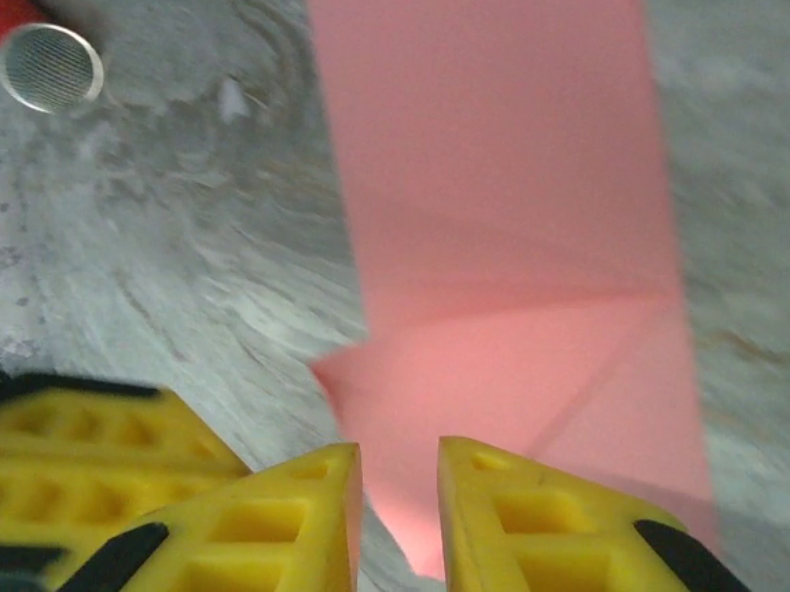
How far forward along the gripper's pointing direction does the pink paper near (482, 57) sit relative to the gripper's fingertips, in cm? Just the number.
7.2
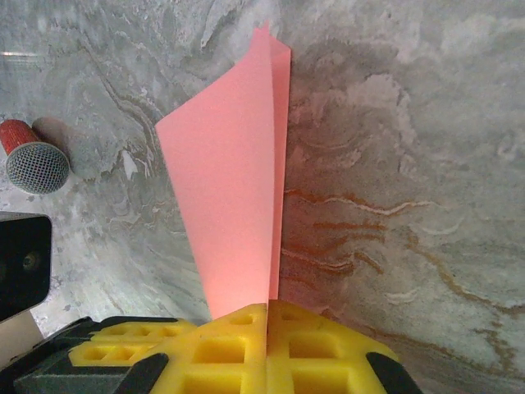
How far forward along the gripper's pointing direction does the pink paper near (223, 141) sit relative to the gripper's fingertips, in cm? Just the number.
3.9
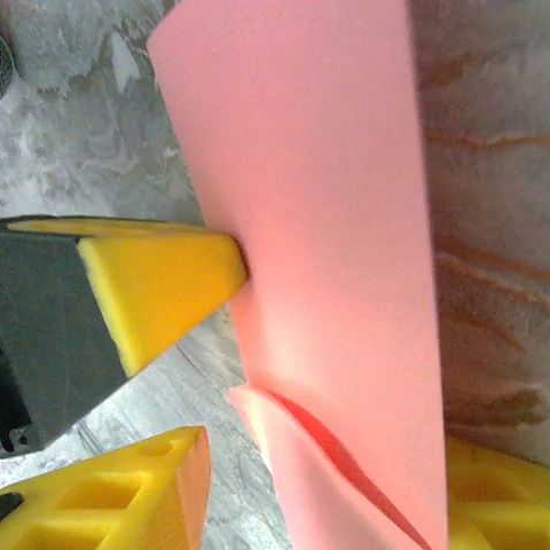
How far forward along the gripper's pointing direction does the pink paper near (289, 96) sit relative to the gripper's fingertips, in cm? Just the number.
2.5
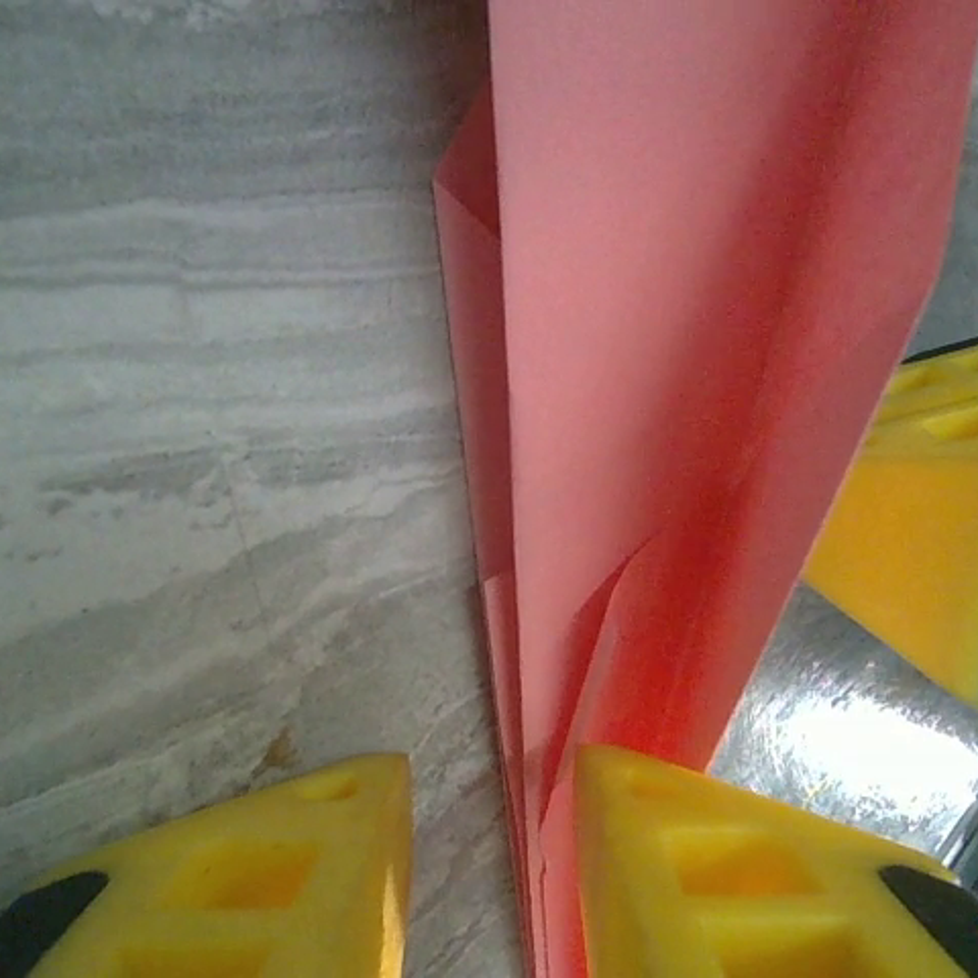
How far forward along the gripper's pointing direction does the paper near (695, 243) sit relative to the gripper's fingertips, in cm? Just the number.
3.3
